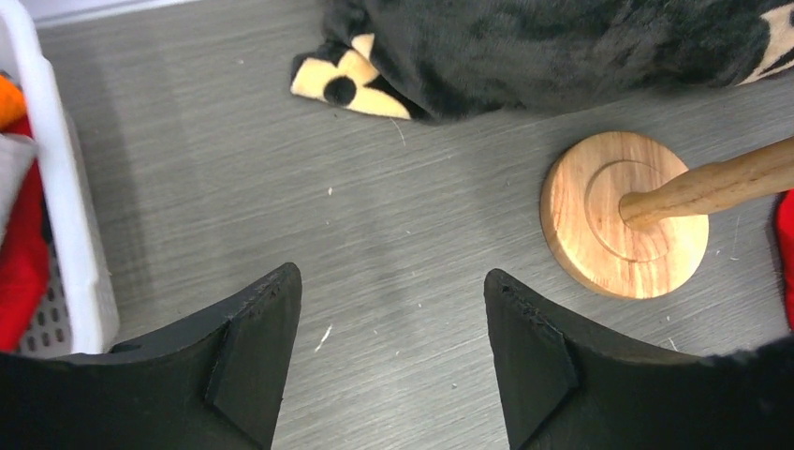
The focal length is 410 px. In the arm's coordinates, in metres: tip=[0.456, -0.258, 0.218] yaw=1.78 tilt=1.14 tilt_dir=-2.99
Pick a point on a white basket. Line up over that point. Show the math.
White basket: at (75, 318)
Going straight down, the gripper lands at: (364, 310)
Offset right in the picture ≈ -0.160 m
Offset up in the picture ≈ -0.013 m
Picture right, in the arm's axes = (cos(yaw), sin(yaw)) = (cos(1.78), sin(1.78)) = (-0.208, 0.978)
Picture up, in the arm's axes = (-sin(yaw), cos(yaw)) = (-0.978, -0.208)
Move = offset right · picture right + offset up · picture up = -0.160 · (-0.208, 0.978) + (-0.013) · (-0.978, -0.208) = (0.046, -0.154) m
Goal = tip + move = (0.456, -0.258) + (0.046, -0.154) = (0.502, -0.412) m
Length of the move = √(0.046² + (-0.154)²) = 0.161 m
Already lined up (within 0.02 m)? 0.161 ≥ 0.02, so no
